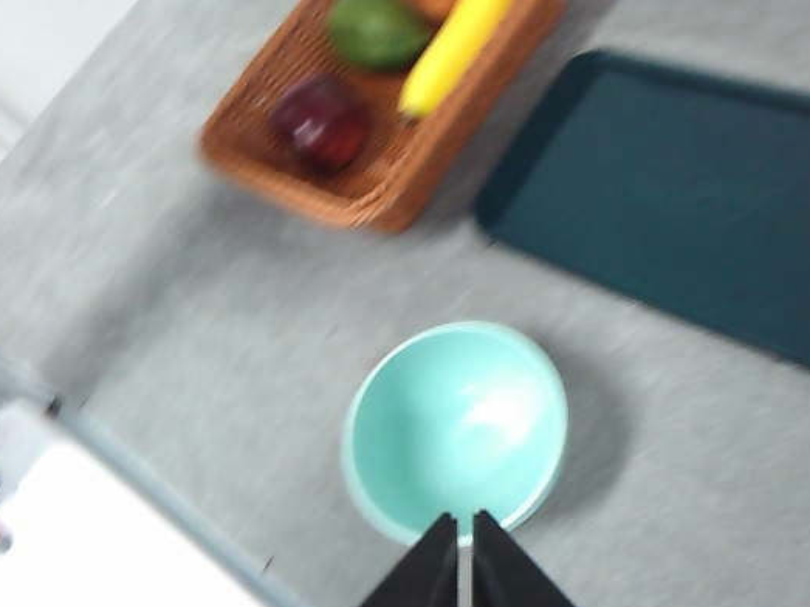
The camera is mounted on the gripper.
Q1. How far above or below the gripper's pointing line does the plum @ (321, 121) sit in the in-hand camera, in m? Number only. Use signs: + is down.
A1. -0.056

Q2. What's the distance between the gripper's fingertips and the teal bowl @ (456, 431), in m? Number only.
A2. 0.288

Q3. how far sideways is the plum @ (321, 121) from the tool tip
(in m) Number only. Positive means right.
A3. -0.098

Q4. how far ahead of the gripper tips is the plum @ (321, 121) along its axis
(in m) Number only.
A4. 0.416

